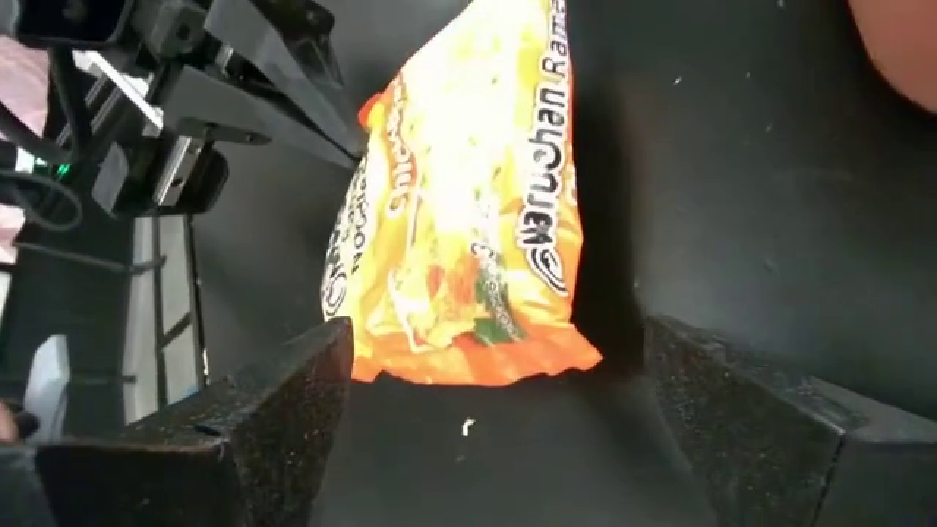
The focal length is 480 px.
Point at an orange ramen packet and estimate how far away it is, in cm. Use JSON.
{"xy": [457, 242], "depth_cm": 13.7}
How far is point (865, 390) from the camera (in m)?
0.114
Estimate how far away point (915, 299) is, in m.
0.113
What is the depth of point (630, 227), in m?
0.158
